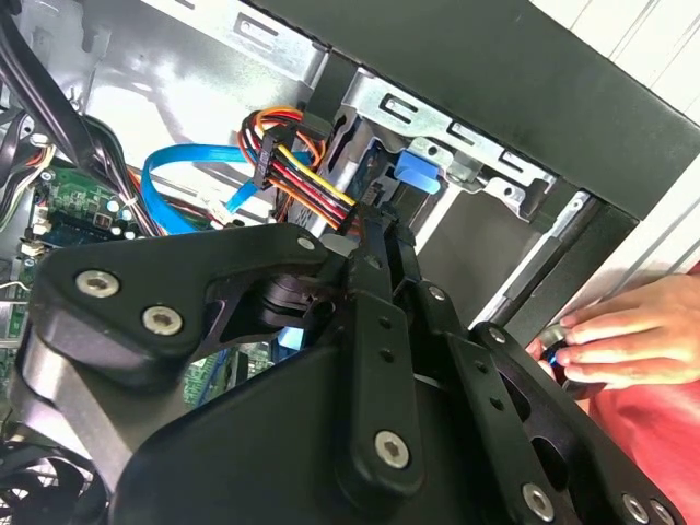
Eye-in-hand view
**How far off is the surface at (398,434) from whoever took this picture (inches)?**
2.6

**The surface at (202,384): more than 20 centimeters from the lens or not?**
yes

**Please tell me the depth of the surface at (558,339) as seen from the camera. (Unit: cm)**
42.4

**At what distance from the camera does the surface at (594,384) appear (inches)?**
15.8

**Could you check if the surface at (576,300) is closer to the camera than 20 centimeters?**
no

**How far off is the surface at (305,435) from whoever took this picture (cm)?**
6.7

